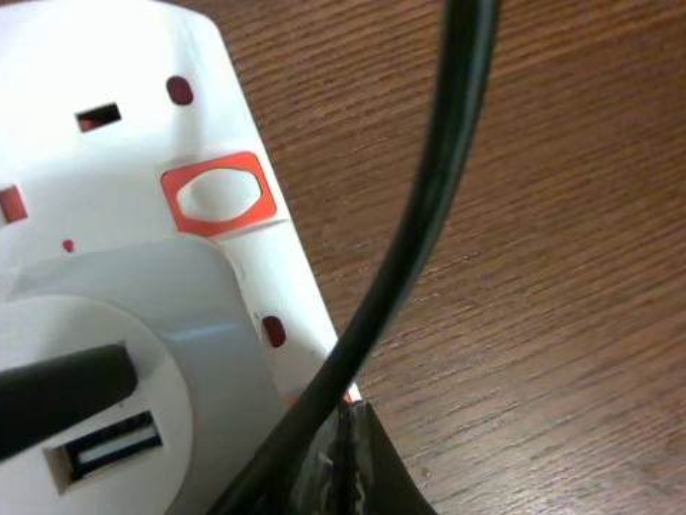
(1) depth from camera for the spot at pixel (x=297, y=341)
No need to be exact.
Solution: 10 centimetres.
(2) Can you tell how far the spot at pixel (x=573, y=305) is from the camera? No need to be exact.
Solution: 13 centimetres.
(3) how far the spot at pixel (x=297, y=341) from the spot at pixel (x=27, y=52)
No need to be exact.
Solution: 8 centimetres.
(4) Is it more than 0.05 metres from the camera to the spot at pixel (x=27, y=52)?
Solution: Yep.
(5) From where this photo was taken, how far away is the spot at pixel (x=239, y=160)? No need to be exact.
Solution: 10 centimetres.
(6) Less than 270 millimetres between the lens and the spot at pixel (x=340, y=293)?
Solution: Yep.
